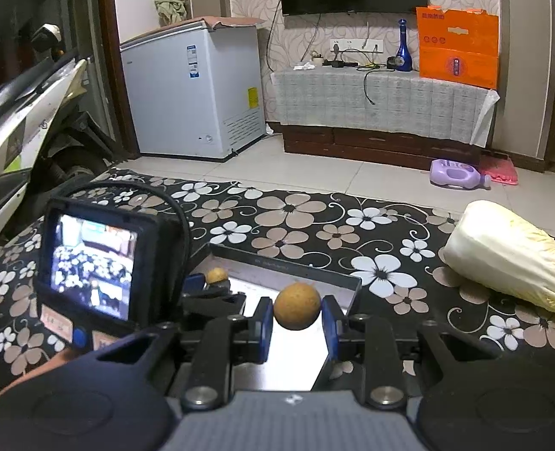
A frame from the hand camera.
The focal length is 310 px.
Seen from the camera, the pale napa cabbage near (520, 272) lies at a depth of 24 centimeters.
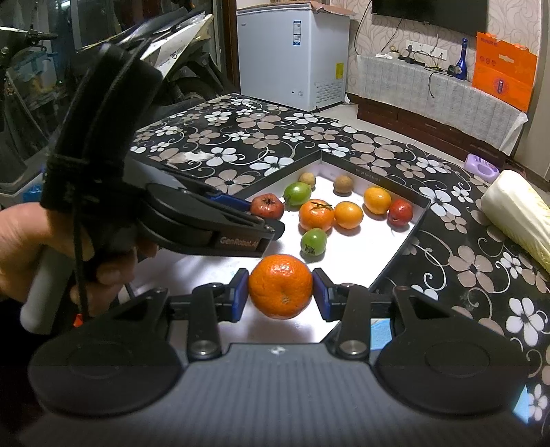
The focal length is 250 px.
Seen from the camera, the point at (360, 15) lies at a depth of 161 centimeters.
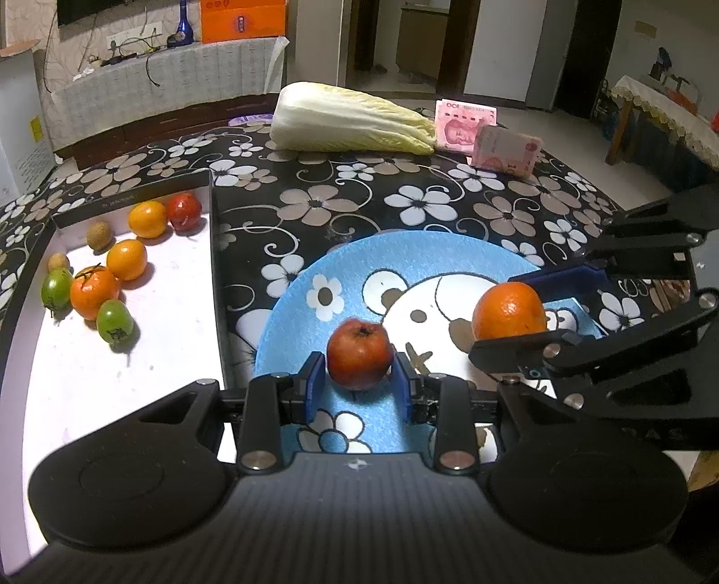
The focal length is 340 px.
Seen from the camera, the table near (404, 197) lies at a depth of 33 centimeters.
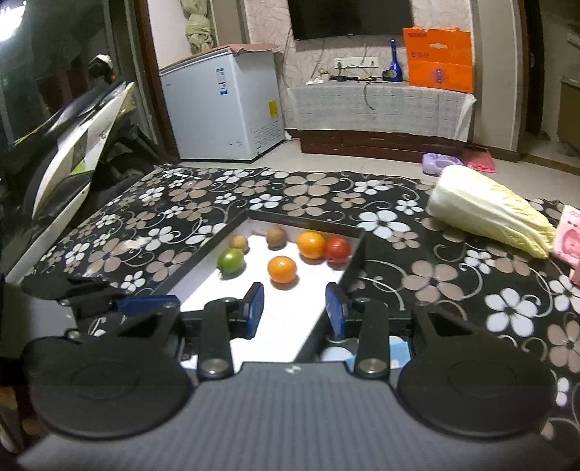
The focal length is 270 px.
Seen from the camera, the point at (426, 40) lies at a depth of 114 centimeters.
